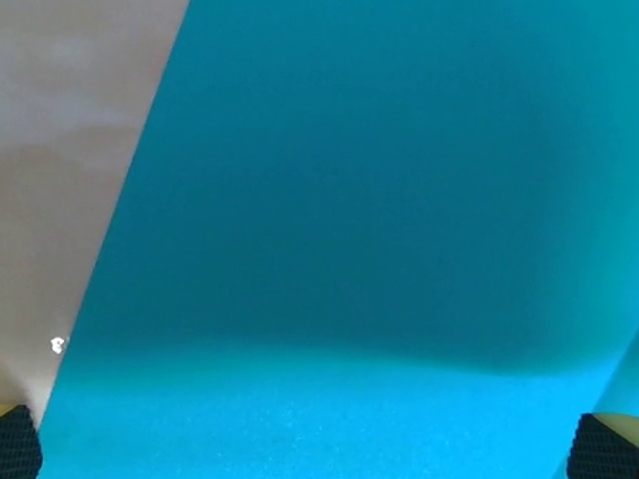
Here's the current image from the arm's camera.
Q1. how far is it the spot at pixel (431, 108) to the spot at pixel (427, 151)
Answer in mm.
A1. 7 millimetres

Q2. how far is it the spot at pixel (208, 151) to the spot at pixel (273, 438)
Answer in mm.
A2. 54 millimetres

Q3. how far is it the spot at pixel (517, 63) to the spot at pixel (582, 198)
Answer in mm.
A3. 28 millimetres

